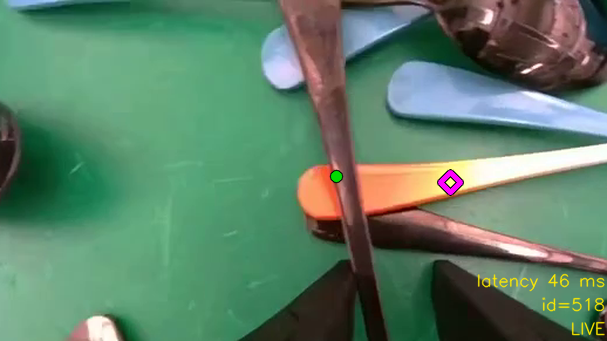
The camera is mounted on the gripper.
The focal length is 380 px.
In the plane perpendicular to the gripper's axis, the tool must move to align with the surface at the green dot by 16 mm left and 32 mm up.
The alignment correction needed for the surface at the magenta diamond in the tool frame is 11 mm right and 31 mm up.
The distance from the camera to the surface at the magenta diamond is 90 mm.
